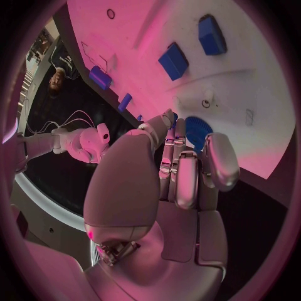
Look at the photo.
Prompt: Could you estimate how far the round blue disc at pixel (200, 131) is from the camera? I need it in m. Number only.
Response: 0.125

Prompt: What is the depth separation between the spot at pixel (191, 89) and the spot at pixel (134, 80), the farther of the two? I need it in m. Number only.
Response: 0.052

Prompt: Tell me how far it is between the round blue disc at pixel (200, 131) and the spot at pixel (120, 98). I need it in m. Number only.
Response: 0.236

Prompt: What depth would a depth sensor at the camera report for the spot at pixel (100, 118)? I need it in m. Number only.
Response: 0.835

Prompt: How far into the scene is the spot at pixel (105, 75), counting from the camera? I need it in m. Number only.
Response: 0.165

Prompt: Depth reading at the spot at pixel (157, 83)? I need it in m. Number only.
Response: 0.114

